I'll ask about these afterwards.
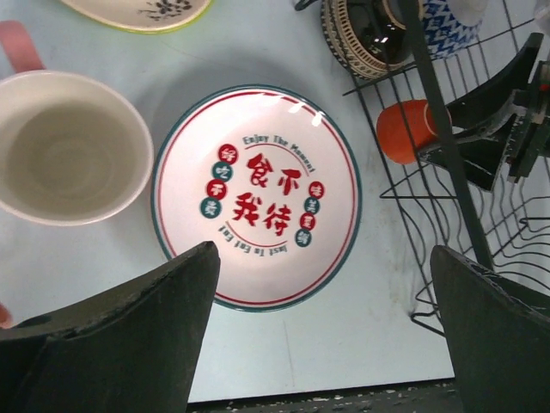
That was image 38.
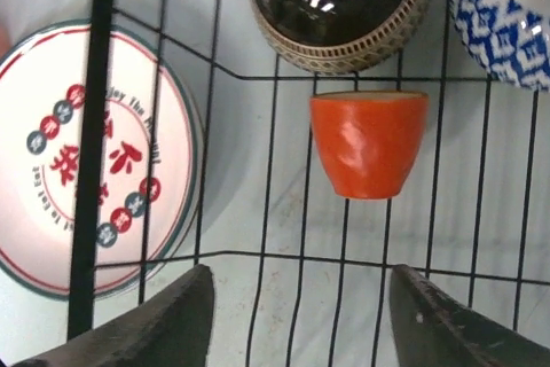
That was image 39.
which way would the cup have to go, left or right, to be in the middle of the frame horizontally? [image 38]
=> right
